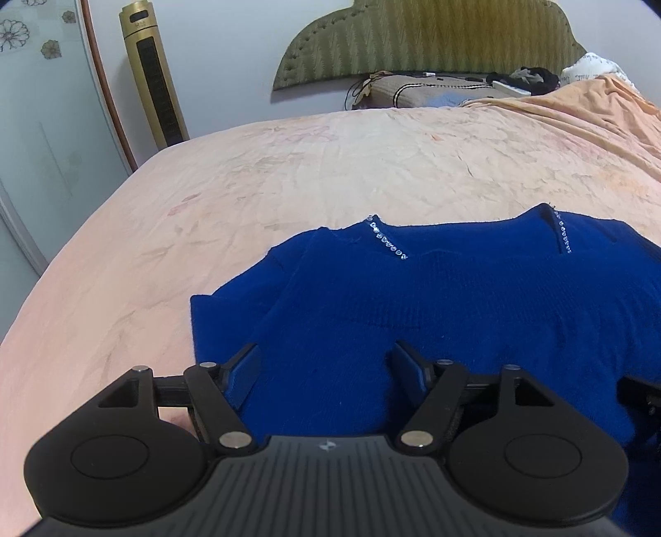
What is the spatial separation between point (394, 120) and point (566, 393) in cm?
49.9

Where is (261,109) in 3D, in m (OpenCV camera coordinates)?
(-0.295, -0.727, 1.191)

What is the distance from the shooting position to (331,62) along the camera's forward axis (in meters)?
1.079

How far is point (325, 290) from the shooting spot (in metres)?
0.195

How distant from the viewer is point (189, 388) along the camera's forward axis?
0.082m

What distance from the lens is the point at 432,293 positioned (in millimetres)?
184

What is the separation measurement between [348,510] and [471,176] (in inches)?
13.97

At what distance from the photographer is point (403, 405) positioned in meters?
0.130

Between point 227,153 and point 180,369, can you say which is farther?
point 227,153

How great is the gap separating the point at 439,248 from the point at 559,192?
20.6 cm

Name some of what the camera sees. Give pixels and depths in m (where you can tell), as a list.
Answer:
- gold tower fan (155, 79): 0.800 m
- green headboard (433, 41): 1.051 m
- glass door (37, 136)

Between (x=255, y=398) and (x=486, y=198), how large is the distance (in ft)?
0.918

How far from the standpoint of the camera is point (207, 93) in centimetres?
108.5

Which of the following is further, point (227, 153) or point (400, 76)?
point (400, 76)

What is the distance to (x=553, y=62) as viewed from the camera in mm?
1110

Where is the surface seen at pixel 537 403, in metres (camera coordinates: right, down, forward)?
(0.064, 0.039, 0.072)

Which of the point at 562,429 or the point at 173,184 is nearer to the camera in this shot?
the point at 562,429

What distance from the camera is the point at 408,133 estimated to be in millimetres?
432
